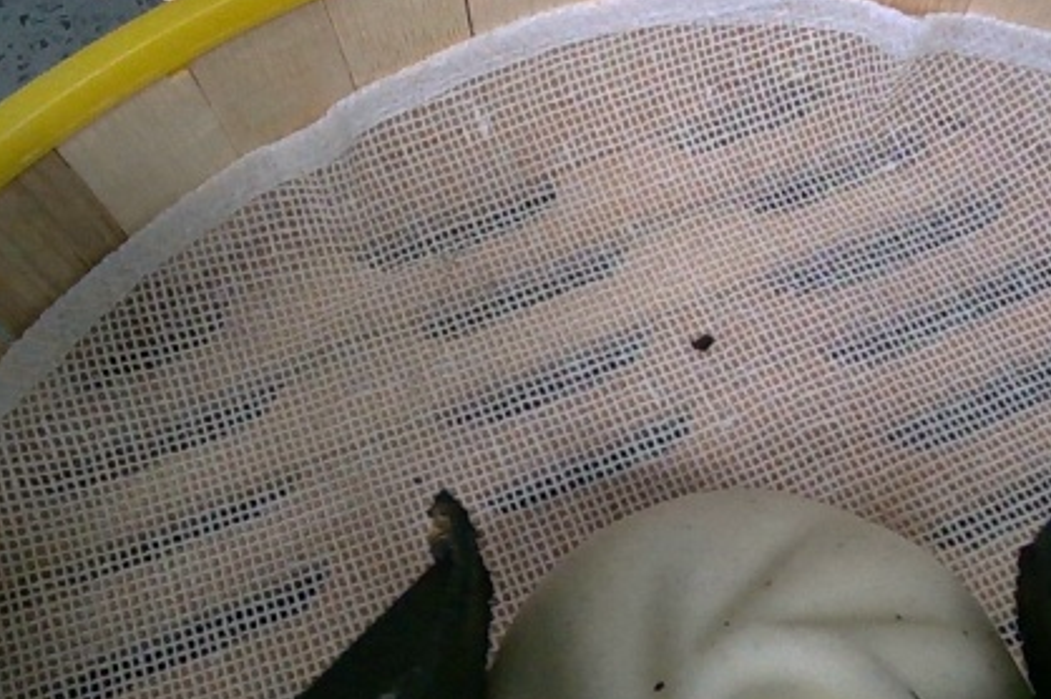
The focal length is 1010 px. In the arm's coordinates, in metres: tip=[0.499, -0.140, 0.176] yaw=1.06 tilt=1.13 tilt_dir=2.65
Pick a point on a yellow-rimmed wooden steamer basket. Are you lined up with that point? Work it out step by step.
Yellow-rimmed wooden steamer basket: at (69, 172)
Where the gripper would land if lowered vertically: (740, 576)
Offset right in the image ~ -0.074 m
Offset up in the image ~ 0.041 m
Image right, in the arm's axes = (cos(yaw), sin(yaw)) = (cos(1.06), sin(1.06)) = (0.489, 0.872)
Image up, in the arm's axes = (-sin(yaw), cos(yaw)) = (-0.872, 0.489)
Move = offset right * image right + offset up * image up = -0.074 * (0.489, 0.872) + 0.041 * (-0.872, 0.489) = (-0.072, -0.044) m
New position = tip + move = (0.499, -0.140) + (-0.072, -0.044) = (0.427, -0.184) m
Distance to move = sqrt((-0.072)**2 + (-0.044)**2) = 0.084 m
Lined up (within 0.02 m)? 0.084 >= 0.02, so no
